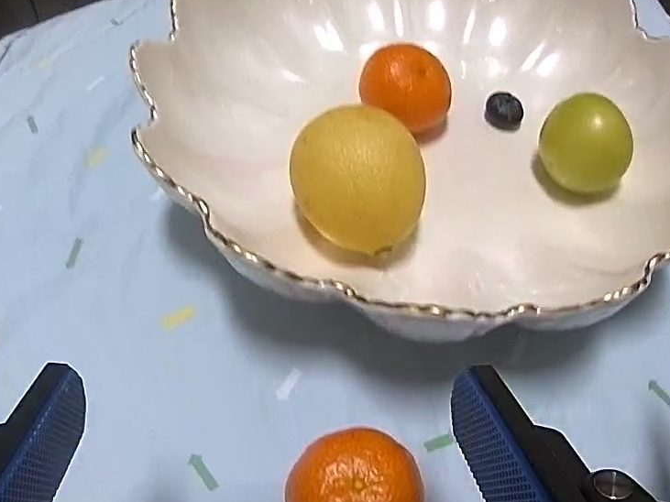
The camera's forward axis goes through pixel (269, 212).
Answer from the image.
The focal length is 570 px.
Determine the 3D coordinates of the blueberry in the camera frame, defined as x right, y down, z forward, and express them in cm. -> 12.4, -5.9, 27.2
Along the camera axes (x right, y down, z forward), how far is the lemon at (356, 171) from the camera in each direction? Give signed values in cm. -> 3.4, -1.9, 20.7
